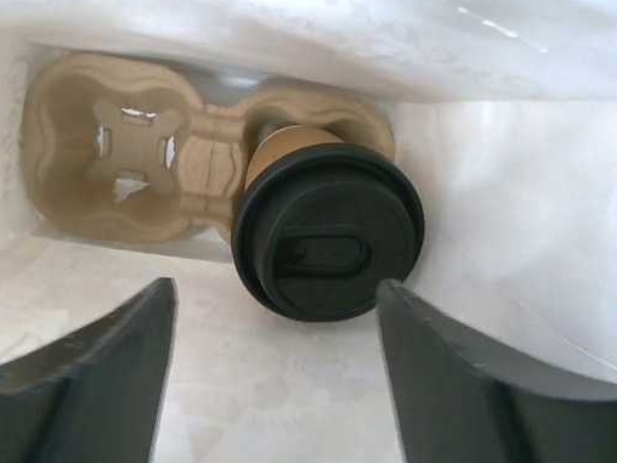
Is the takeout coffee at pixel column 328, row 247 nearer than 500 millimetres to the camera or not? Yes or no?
yes
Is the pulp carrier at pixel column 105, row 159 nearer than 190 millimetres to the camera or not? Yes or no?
no
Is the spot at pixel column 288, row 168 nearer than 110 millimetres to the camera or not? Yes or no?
no
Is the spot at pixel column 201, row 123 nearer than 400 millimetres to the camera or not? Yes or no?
yes
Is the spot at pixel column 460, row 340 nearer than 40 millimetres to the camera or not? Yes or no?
no
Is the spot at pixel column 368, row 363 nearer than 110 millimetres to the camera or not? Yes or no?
no
